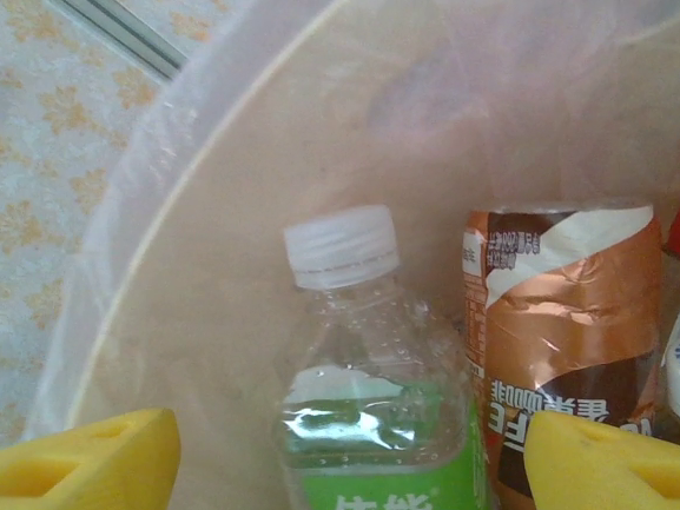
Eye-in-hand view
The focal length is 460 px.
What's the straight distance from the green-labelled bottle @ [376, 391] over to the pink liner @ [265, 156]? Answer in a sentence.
In the real scene, the green-labelled bottle @ [376, 391] and the pink liner @ [265, 156] are separated by 6.9 cm, point to point.
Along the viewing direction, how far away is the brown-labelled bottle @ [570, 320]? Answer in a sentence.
The camera is separated from the brown-labelled bottle @ [570, 320] by 12.7 cm.
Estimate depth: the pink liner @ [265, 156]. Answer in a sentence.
The depth at the pink liner @ [265, 156] is 12.0 cm.
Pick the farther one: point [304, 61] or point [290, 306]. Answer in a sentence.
Of the two, point [304, 61] and point [290, 306], the farther is point [290, 306].
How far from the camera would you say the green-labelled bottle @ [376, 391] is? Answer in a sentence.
The estimated depth of the green-labelled bottle @ [376, 391] from the camera is 12.2 cm.
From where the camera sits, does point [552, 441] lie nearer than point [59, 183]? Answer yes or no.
Yes
